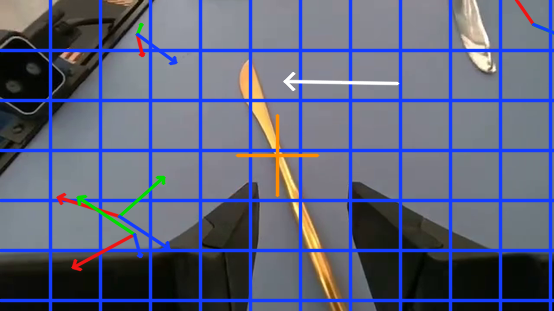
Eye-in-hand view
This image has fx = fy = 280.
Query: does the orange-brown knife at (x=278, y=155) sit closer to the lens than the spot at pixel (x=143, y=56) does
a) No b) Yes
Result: b) Yes
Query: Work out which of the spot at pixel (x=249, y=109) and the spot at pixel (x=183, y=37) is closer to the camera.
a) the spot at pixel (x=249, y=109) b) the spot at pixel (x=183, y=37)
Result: a) the spot at pixel (x=249, y=109)
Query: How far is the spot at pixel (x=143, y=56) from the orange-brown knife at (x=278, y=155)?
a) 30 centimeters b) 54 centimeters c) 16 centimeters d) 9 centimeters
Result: c) 16 centimeters
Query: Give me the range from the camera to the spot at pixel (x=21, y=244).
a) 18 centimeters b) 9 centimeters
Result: a) 18 centimeters
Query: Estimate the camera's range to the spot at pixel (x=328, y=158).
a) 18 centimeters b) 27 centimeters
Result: a) 18 centimeters
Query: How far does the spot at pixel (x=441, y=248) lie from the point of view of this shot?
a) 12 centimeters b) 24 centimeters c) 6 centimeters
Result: c) 6 centimeters
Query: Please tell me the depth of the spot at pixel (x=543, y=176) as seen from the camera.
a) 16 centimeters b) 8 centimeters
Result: a) 16 centimeters
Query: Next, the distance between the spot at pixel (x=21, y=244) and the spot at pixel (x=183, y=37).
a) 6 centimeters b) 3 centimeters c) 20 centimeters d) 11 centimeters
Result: c) 20 centimeters
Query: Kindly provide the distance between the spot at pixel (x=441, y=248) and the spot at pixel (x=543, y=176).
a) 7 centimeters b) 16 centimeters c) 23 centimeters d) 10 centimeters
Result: b) 16 centimeters
